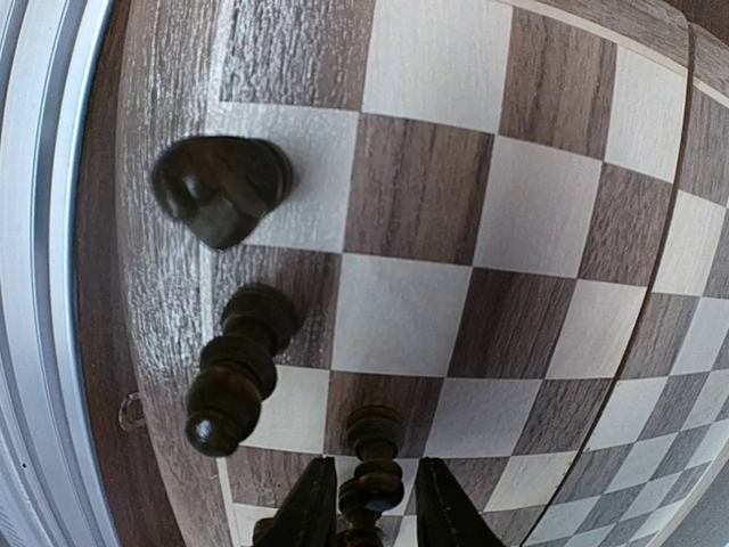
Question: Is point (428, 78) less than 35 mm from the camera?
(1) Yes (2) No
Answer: 2

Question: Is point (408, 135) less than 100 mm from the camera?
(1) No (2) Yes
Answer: 2

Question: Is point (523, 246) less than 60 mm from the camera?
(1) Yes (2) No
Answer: 2

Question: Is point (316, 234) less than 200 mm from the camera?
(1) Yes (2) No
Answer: 1

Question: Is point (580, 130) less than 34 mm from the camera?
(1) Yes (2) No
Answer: 2

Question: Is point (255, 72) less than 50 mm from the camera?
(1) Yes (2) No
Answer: 2

